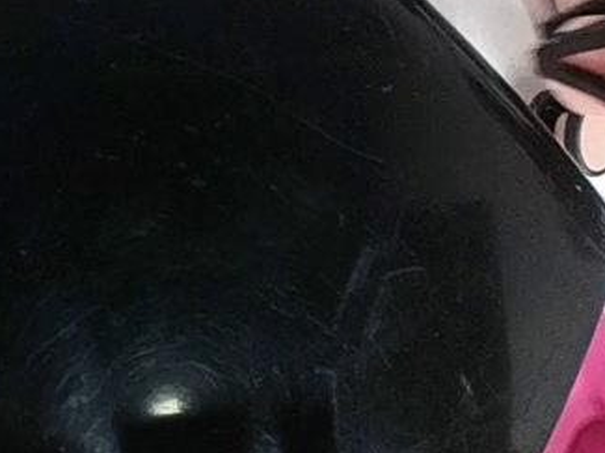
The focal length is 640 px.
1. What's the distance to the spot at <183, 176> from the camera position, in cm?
About 11.5 centimeters
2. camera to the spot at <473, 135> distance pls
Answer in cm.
About 14.9 centimeters
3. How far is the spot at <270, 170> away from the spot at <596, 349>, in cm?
About 19.0 centimeters
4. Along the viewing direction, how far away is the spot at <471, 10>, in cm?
About 41.2 centimeters
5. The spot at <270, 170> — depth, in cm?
About 12.3 centimeters
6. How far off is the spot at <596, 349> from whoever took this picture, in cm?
About 24.6 centimeters
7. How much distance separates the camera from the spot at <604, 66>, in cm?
About 28.6 centimeters
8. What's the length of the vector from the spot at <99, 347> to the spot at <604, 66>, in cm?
About 27.7 centimeters
